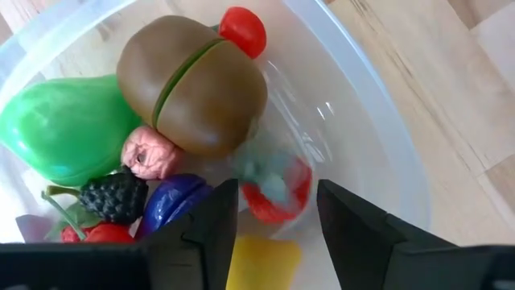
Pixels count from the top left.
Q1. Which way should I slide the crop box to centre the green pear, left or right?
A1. left

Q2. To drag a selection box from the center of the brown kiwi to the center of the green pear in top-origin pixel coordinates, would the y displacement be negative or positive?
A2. positive

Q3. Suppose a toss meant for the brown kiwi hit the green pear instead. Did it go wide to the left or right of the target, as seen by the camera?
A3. left

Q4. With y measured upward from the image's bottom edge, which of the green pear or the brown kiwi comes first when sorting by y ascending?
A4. the green pear

